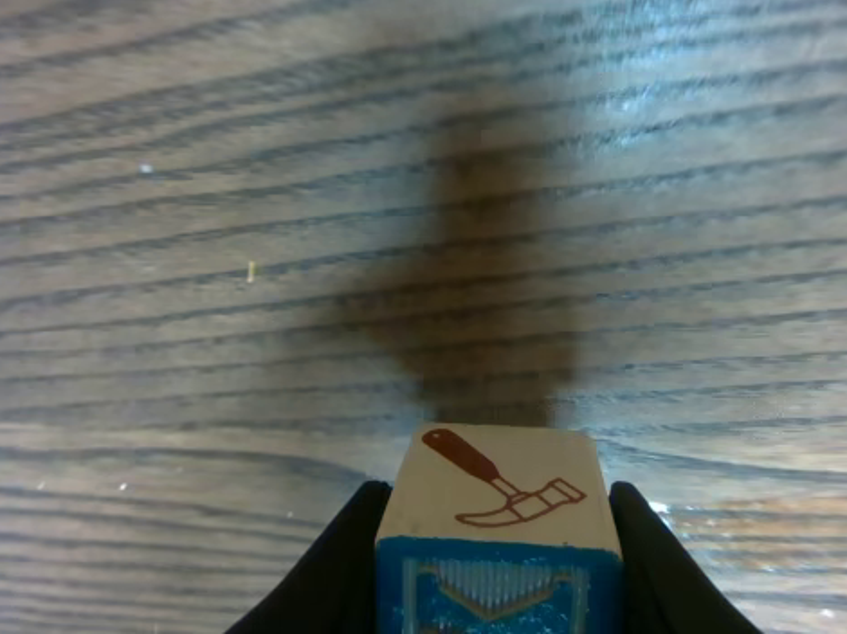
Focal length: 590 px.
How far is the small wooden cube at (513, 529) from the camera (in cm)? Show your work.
Actual size ≈ 3.1 cm
Opposite edges: (379, 529), (615, 529)
Apparent size = 615 - 379 = 236 px
Distance = focal length × actual size / apparent size = 590 × 3.1 / 236 = 7.8 cm
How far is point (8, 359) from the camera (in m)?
0.123
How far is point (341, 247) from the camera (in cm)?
11.4
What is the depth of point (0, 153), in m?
0.112
